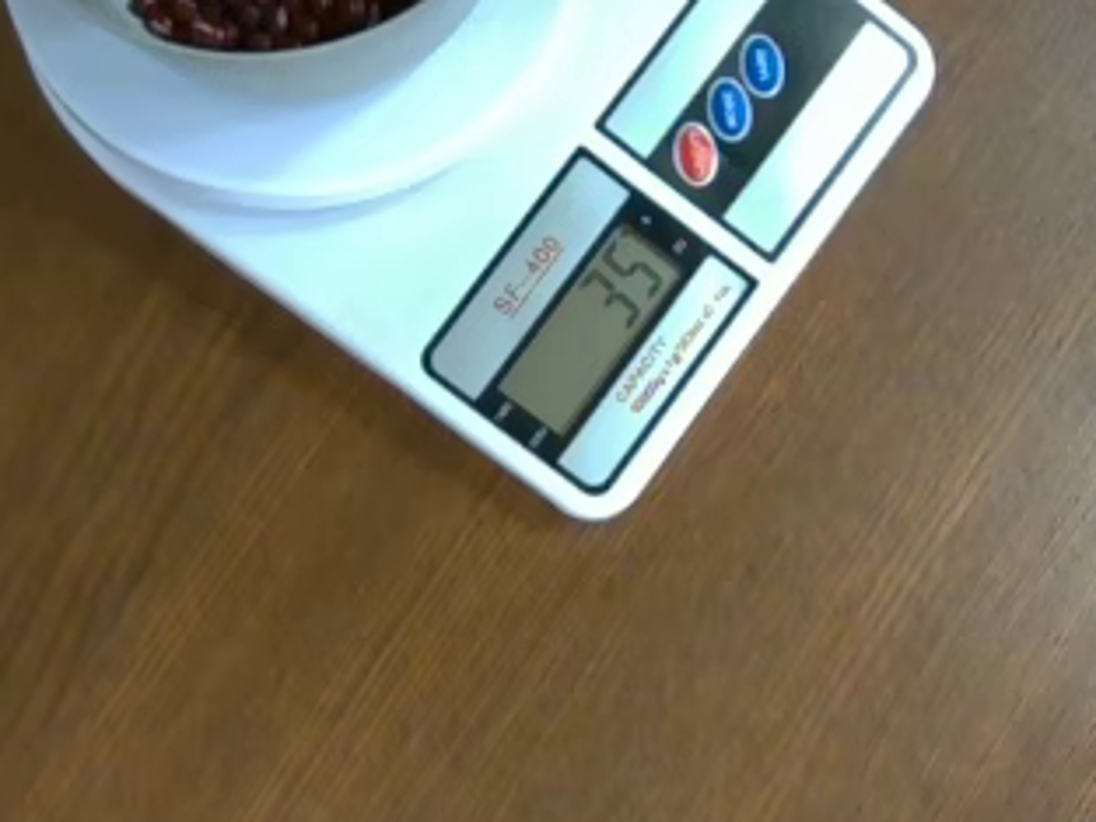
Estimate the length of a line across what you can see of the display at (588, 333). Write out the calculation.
Physical span ≈ 5.2 cm
Edges: (529, 414), (654, 245)
Apparent span = sqrt((654 - 529)^2 + (414 - 245)^2) = 210 px
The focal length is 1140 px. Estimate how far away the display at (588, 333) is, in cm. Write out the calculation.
Distance = focal length * physical span / apparent span = 1140 * 5.2 / 210 = 28.2 cm
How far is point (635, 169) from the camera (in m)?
0.283
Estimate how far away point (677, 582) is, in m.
0.292
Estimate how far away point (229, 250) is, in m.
0.278
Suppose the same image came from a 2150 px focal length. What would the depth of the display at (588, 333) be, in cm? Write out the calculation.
Distance = focal length * physical span / apparent span = 2150 * 5.2 / 210 = 53.2 cm
